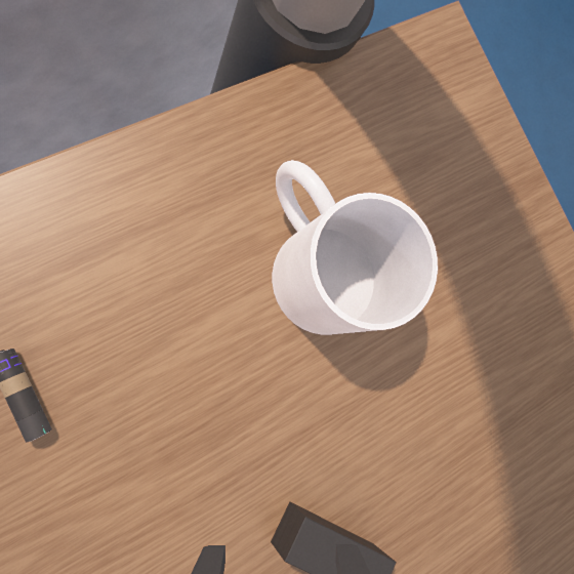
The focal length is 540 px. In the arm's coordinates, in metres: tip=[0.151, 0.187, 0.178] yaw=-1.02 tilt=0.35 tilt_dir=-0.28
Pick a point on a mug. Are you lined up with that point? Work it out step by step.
Mug: at (353, 259)
Spot straight below the gripper: (203, 447)
Offset right in the image ≈ 0.098 m
Offset up in the image ≈ 0.118 m
Image right, in the arm's axes = (cos(yaw), sin(yaw)) = (cos(-1.02), sin(-1.02)) = (0.523, -0.852)
Image up, in the arm's axes = (-sin(yaw), cos(yaw)) = (0.852, 0.523)
Move = offset right × image right + offset up × image up = 0.098 × (0.523, -0.852) + 0.118 × (0.852, 0.523) = (0.152, -0.022) m
Target = tip + move = (0.151, 0.187) + (0.152, -0.022) = (0.303, 0.165) m
Length of the move = √(0.152² + (-0.022)²) = 0.154 m
Lined up (within 0.02 m)? 0.154 ≥ 0.02, so no
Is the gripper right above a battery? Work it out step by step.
Battery: at (22, 397)
Spot straight below the gripper: (203, 447)
Offset right in the image ≈ -0.099 m
Offset up in the image ≈ 0.034 m
Image right, in the arm's axes = (cos(yaw), sin(yaw)) = (cos(-1.02), sin(-1.02)) = (0.523, -0.852)
Image up, in the arm's axes = (-sin(yaw), cos(yaw)) = (0.852, 0.523)
Move = offset right × image right + offset up × image up = -0.099 × (0.523, -0.852) + 0.034 × (0.852, 0.523) = (-0.023, 0.102) m
Target = tip + move = (0.151, 0.187) + (-0.023, 0.102) = (0.128, 0.289) m
Length of the move = √((-0.023)² + 0.102²) = 0.105 m
Lined up (within 0.02 m)? 0.105 ≥ 0.02, so no
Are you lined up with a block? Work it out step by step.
Block: at (317, 543)
Spot straight below the gripper: (203, 447)
Offset right in the image ≈ 0.060 m
Offset up in the image ≈ -0.050 m
Image right, in the arm's axes = (cos(yaw), sin(yaw)) = (cos(-1.02), sin(-1.02)) = (0.523, -0.852)
Image up, in the arm's axes = (-sin(yaw), cos(yaw)) = (0.852, 0.523)
Move = offset right × image right + offset up × image up = 0.060 × (0.523, -0.852) + (-0.050) × (0.852, 0.523) = (-0.011, -0.077) m
Target = tip + move = (0.151, 0.187) + (-0.011, -0.077) = (0.140, 0.110) m
Length of the move = √((-0.011)² + (-0.077)²) = 0.078 m
Lined up (within 0.02 m)? 0.078 ≥ 0.02, so no
